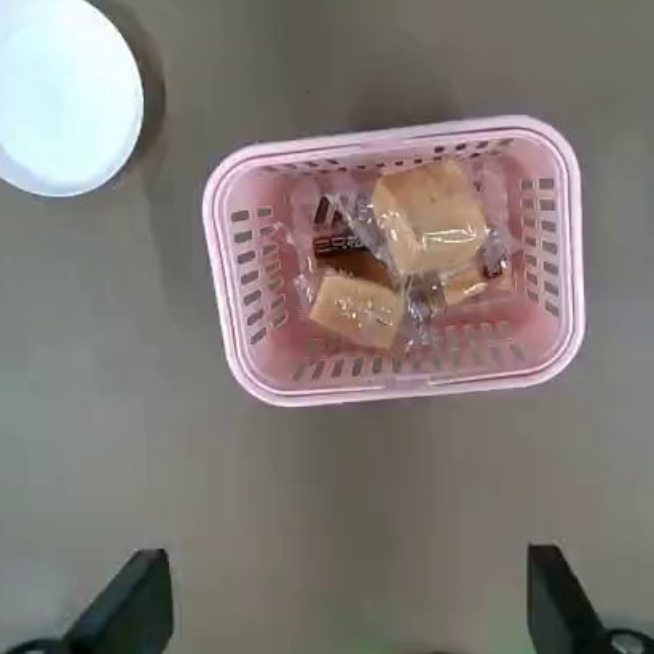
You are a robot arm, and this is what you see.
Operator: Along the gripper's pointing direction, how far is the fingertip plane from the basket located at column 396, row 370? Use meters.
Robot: 0.356 meters.
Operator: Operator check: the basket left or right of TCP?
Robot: Right.
